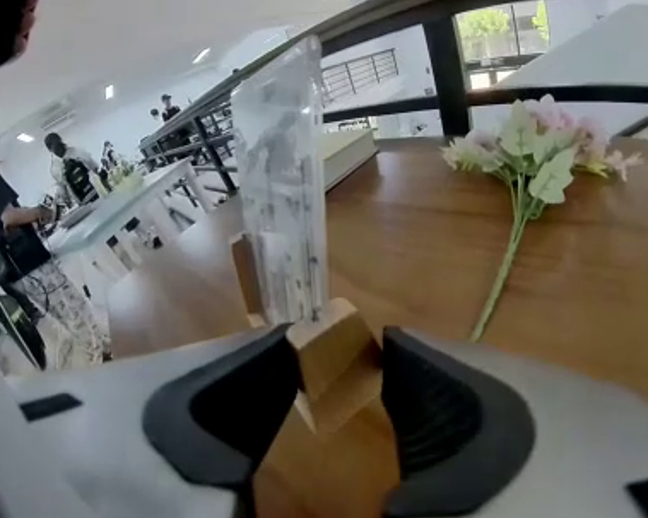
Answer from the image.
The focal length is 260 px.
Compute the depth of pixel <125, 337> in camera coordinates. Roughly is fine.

30 cm

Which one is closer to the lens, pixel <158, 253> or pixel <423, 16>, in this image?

Pixel <423, 16>

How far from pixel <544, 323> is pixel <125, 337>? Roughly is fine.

44 cm

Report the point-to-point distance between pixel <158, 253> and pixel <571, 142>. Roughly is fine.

65 cm

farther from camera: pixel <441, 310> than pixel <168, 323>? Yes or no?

No

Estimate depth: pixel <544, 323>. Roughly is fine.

14 cm

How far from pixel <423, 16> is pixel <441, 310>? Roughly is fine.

48 cm

